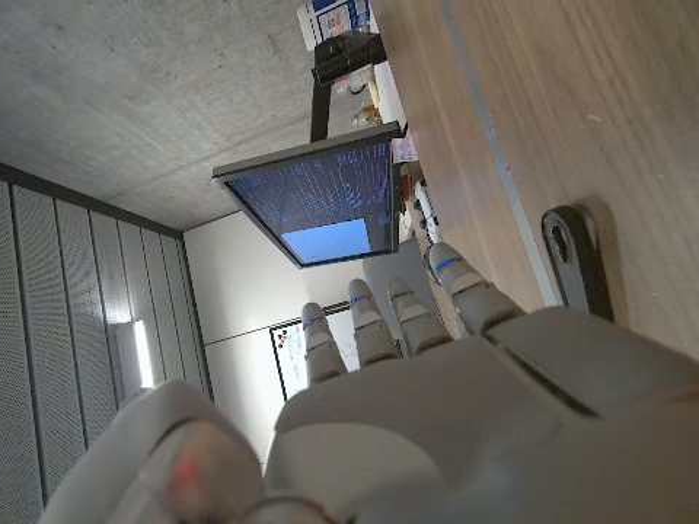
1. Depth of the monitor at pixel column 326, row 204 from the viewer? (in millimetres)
Roughly 777 millimetres.
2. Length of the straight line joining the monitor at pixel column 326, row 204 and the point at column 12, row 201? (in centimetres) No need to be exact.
That's roughly 148 centimetres.
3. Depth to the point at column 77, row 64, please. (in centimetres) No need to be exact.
It's about 99 centimetres away.
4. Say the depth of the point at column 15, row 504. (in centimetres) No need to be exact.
It's about 94 centimetres away.
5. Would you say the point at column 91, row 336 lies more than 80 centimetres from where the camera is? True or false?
True
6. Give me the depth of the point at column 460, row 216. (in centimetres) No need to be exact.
It's about 42 centimetres away.
